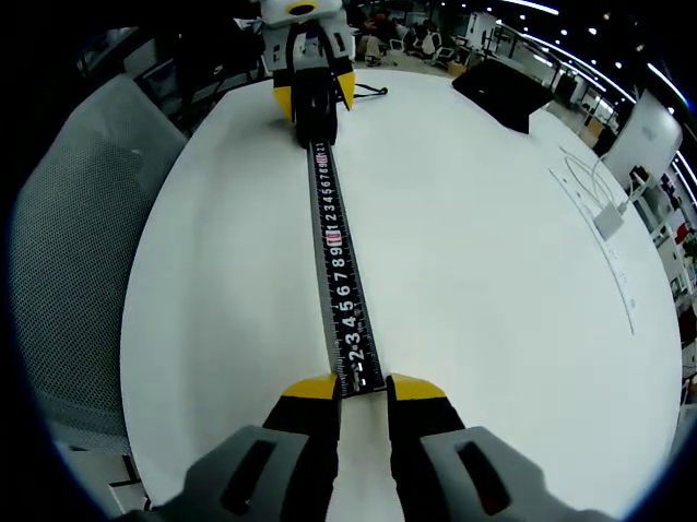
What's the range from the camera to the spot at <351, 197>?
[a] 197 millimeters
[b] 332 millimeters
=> a
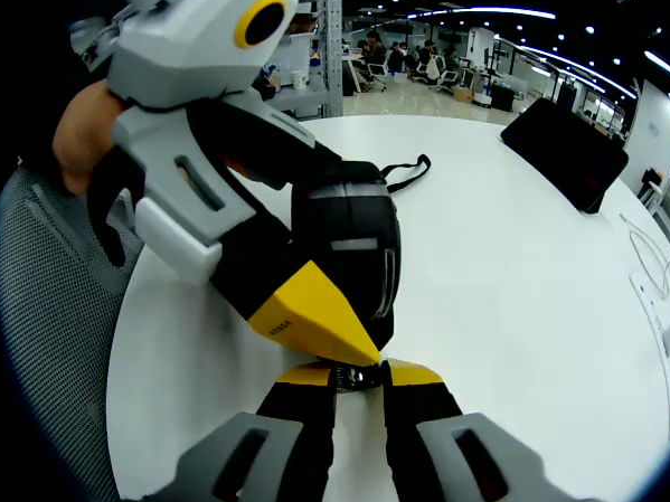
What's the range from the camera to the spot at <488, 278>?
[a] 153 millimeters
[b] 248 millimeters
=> a
